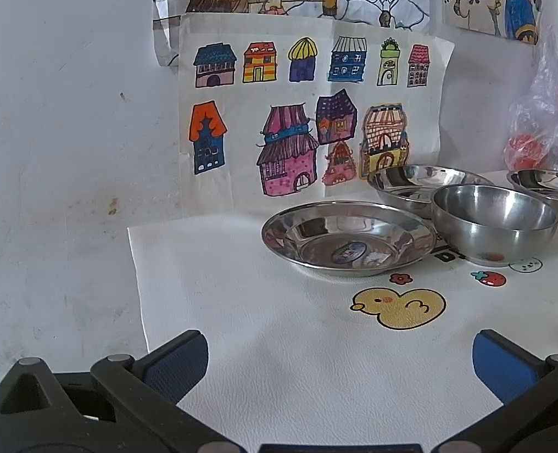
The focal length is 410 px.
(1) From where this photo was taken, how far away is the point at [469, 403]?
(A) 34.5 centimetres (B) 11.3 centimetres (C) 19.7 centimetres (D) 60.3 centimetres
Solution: C
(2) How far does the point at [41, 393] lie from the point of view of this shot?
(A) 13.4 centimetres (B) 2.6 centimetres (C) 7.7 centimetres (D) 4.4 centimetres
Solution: C
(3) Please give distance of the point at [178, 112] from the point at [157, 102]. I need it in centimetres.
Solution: 2.6 centimetres.
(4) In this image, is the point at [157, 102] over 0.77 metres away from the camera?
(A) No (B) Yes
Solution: A
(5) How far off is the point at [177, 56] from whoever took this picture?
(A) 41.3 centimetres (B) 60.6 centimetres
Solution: A
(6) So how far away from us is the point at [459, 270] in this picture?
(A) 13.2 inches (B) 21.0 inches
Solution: A
